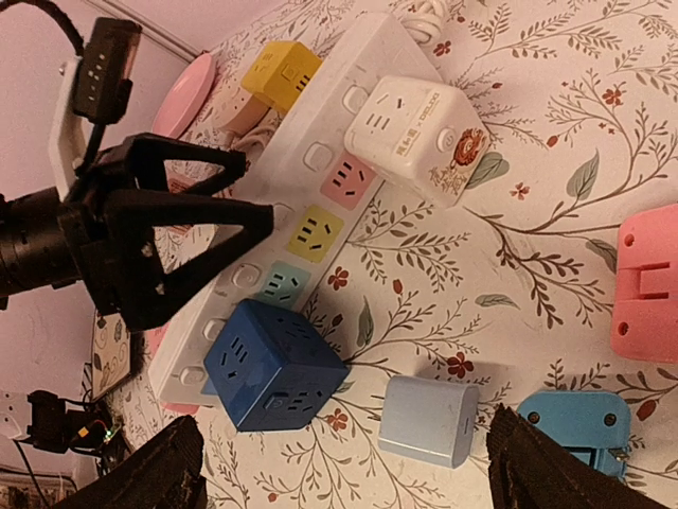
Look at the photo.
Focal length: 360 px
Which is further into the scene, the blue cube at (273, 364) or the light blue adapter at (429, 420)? blue cube
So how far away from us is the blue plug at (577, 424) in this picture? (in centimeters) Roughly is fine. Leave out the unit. 12
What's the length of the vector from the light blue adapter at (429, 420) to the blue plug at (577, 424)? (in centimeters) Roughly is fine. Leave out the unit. 7
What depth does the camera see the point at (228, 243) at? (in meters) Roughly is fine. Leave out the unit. 0.17
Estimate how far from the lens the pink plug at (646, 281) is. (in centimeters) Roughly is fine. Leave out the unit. 11
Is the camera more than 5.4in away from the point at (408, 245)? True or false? true
